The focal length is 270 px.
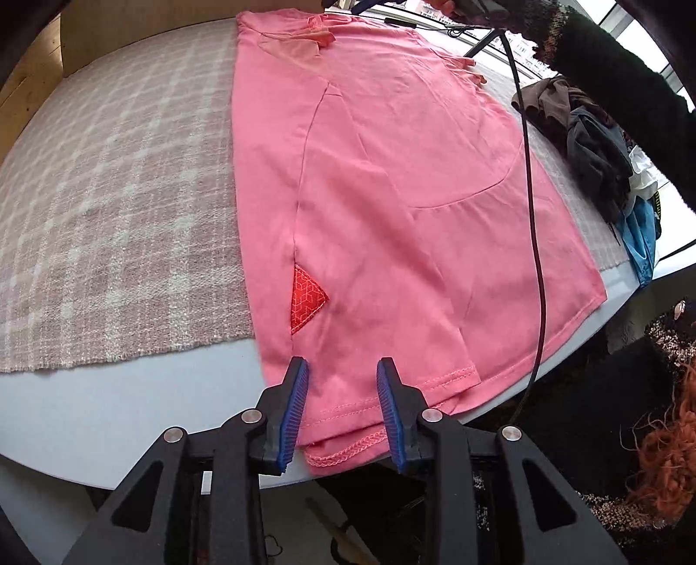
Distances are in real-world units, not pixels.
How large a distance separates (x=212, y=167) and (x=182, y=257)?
0.063 meters

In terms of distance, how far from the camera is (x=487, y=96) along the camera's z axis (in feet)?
0.920

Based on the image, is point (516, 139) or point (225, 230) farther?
point (516, 139)

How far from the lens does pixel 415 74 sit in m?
0.232

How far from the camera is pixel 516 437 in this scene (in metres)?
0.061

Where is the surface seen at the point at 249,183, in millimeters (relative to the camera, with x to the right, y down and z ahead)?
(-55, -65, 138)

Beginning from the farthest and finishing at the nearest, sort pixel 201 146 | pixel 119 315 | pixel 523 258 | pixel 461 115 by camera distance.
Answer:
pixel 461 115 > pixel 523 258 > pixel 201 146 > pixel 119 315

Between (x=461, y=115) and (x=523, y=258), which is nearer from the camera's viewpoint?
(x=523, y=258)

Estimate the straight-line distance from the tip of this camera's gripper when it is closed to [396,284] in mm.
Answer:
52

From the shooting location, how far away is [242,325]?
120 millimetres

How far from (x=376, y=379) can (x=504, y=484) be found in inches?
3.36

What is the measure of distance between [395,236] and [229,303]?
3.84 inches

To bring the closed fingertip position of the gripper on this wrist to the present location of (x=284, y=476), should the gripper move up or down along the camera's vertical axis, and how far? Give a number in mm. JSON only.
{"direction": "down", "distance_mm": 54}

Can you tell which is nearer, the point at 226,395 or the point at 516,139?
the point at 226,395

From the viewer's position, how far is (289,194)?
5.60 inches

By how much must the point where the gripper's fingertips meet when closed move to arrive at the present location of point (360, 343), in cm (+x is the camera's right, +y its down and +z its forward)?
(0.9, -1.1, 0.1)

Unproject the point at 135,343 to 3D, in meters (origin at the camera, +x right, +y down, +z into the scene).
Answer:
(-0.105, 0.024, 0.103)

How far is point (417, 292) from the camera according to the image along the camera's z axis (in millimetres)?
145

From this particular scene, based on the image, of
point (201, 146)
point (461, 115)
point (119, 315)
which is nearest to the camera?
point (119, 315)

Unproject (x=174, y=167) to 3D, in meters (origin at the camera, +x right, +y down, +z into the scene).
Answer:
(-0.110, -0.083, 0.132)

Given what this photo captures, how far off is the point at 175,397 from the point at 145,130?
0.196 meters

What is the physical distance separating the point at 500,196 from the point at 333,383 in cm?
20.5

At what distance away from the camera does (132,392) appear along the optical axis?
96 millimetres

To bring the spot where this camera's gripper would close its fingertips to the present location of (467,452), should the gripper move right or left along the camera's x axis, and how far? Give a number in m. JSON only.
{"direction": "right", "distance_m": 0.034}

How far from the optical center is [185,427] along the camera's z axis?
100 mm

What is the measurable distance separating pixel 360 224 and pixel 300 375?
0.088 m

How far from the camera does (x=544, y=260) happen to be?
18.8 centimetres
